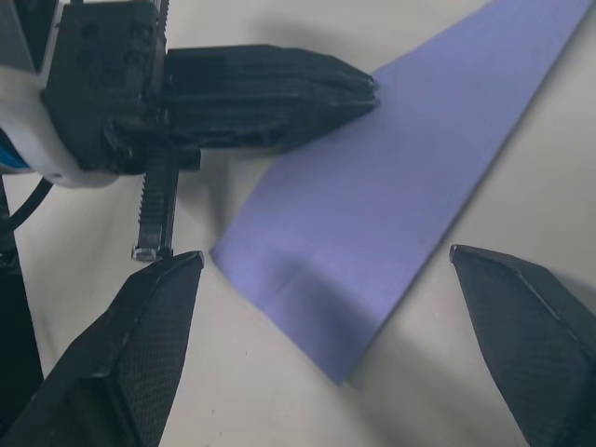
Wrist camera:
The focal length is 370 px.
camera to the point at (30, 297) distance pls
[millimetres]
Answer:
237 millimeters
Estimate the true distance between the point at (305, 153) and the point at (503, 150). [millimetres]
Answer:
68 millimeters
closer one? the point at (305, 153) / the point at (396, 207)
Answer:
the point at (396, 207)
